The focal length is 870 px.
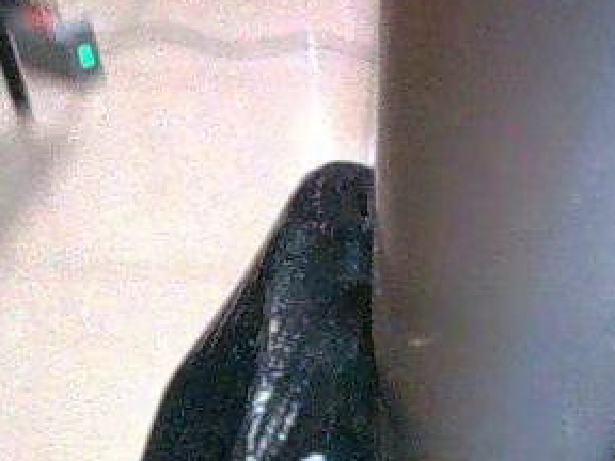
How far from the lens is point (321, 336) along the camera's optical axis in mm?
61

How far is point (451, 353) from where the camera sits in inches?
2.36

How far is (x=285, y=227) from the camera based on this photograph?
71 millimetres

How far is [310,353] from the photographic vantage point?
6.0cm

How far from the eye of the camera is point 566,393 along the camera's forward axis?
0.060 m

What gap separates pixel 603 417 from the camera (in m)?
0.062

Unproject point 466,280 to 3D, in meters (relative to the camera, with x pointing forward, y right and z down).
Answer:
(0.057, 0.010, 0.003)

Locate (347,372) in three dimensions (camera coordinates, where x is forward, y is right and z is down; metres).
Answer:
(0.059, 0.003, 0.009)

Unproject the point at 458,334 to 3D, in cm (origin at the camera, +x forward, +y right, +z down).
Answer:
(5.9, 1.0, 0.7)

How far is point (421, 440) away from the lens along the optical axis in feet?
0.215

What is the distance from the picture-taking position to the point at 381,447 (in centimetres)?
6.9

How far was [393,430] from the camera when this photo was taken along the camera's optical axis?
0.067 meters
